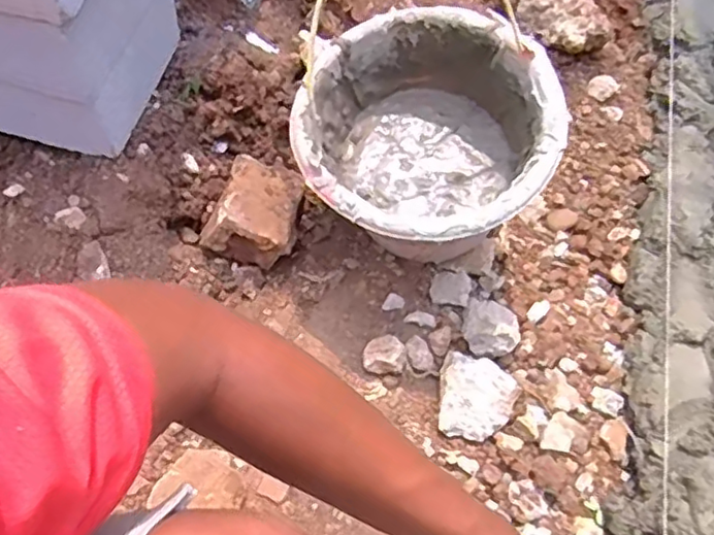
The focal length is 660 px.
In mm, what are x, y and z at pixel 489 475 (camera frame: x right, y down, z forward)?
(145, 228, 717)

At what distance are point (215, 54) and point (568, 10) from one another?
503 millimetres

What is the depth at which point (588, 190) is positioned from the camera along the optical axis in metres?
0.892

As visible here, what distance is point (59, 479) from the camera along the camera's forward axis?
0.640 feet

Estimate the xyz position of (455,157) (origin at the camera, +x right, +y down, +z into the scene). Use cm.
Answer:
(11.6, -13.1, 78.3)

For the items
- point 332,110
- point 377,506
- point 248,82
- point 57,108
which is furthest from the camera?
point 248,82

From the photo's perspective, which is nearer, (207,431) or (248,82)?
(207,431)

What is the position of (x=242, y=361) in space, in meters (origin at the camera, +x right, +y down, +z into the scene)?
(-0.055, 0.046, 0.315)

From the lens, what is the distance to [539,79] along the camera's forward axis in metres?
0.692

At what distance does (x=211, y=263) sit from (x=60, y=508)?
60.1 cm

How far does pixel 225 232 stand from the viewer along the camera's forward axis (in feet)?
2.492

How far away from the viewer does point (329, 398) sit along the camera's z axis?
347 mm

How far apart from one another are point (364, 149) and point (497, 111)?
0.161m

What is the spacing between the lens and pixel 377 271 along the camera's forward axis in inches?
32.72

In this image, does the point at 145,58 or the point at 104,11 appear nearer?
the point at 104,11

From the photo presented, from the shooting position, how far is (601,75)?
0.936 meters

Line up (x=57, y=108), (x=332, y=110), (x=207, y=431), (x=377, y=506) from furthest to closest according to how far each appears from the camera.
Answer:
1. (x=332, y=110)
2. (x=57, y=108)
3. (x=377, y=506)
4. (x=207, y=431)

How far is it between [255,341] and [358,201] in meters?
0.365

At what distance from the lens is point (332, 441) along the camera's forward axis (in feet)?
1.148

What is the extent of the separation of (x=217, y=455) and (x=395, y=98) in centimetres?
47.4

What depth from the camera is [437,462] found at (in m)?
0.724

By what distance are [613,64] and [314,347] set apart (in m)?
0.598

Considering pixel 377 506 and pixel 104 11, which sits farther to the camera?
pixel 104 11
